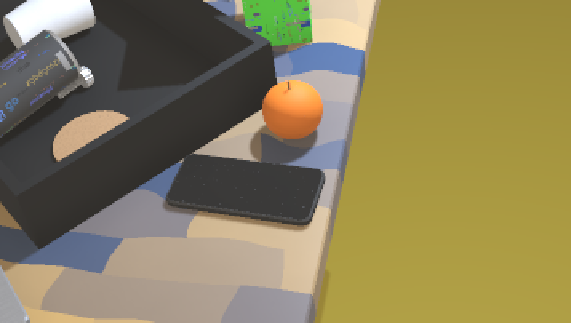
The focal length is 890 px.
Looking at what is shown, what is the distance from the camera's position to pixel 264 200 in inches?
33.09

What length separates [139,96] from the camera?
979 millimetres

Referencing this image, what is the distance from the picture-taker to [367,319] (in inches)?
71.68

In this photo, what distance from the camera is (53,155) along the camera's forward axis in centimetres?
92.4

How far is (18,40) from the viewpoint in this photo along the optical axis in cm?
102.9
